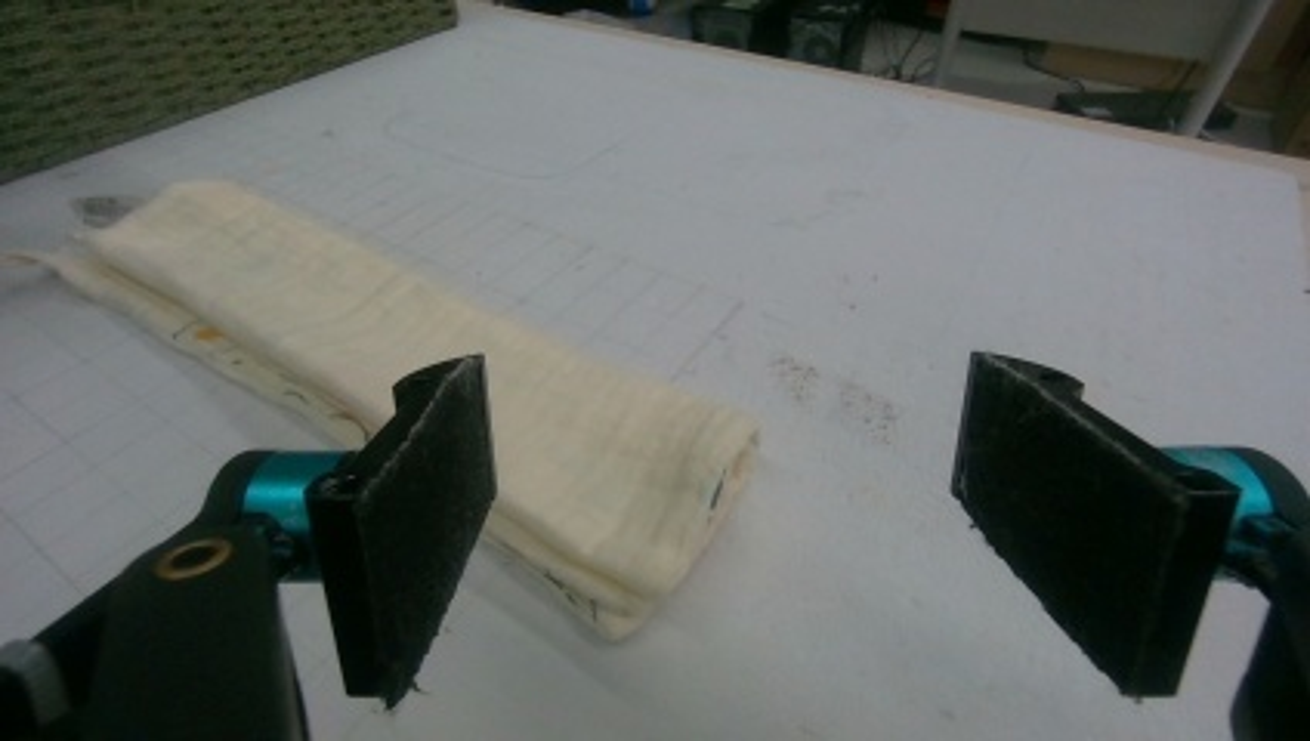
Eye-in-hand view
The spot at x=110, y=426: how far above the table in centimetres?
0.0 cm
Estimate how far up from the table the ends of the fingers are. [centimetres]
8.8 cm
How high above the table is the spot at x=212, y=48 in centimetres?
3.4 cm
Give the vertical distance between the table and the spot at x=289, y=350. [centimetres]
2.2 cm
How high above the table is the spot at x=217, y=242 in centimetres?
1.6 cm
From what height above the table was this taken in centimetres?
17.0 cm
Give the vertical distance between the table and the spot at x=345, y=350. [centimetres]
2.0 cm
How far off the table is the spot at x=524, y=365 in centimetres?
1.9 cm
